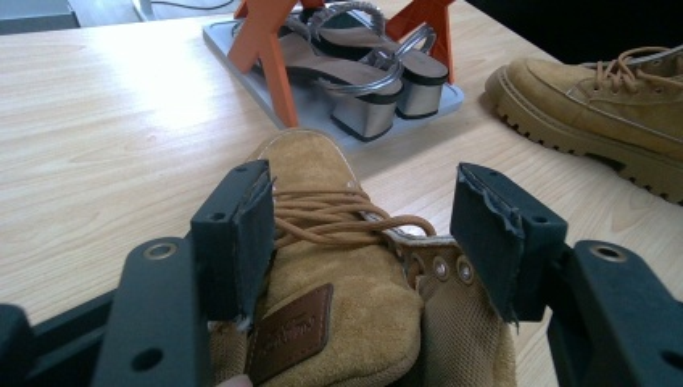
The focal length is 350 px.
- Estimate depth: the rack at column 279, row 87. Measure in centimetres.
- 31.7 centimetres
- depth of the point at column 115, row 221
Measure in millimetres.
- 254 millimetres
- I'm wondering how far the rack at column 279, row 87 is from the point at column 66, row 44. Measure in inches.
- 9.8 inches
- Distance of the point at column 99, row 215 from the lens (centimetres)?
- 25.5 centimetres
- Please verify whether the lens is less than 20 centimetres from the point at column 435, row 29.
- nope
